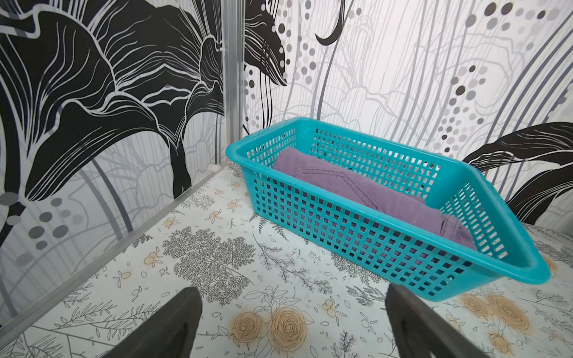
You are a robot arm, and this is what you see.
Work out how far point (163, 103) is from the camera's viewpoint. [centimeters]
About 32.4 centimeters
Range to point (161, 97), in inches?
About 12.5 inches
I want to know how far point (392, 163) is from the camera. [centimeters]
About 40.8 centimeters
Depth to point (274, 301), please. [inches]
About 8.7 inches
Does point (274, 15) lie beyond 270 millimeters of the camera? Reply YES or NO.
YES
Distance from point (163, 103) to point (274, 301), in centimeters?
About 32.1 centimeters
